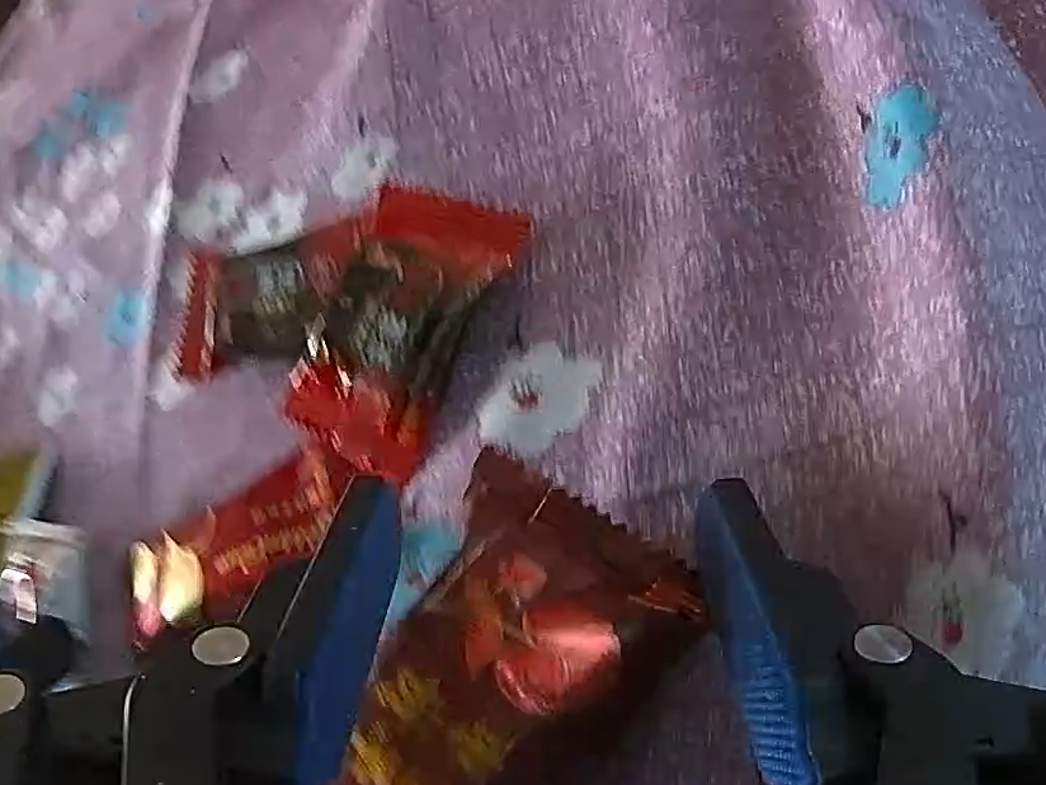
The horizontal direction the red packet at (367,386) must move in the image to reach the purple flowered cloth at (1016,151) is right.
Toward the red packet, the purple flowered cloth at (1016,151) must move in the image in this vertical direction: down.
